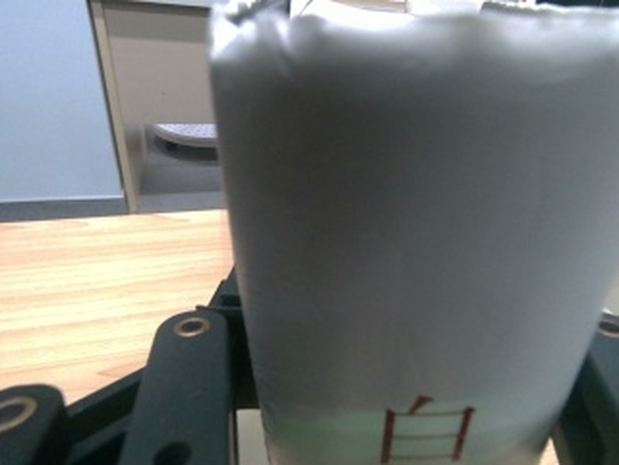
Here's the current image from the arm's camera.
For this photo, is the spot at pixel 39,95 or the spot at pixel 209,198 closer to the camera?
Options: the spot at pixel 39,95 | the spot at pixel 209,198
the spot at pixel 39,95
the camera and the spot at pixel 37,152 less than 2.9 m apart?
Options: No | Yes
Yes
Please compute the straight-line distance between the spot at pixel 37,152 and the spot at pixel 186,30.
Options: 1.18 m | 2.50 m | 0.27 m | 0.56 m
0.56 m
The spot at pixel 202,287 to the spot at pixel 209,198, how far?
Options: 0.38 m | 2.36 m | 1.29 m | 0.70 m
1.29 m
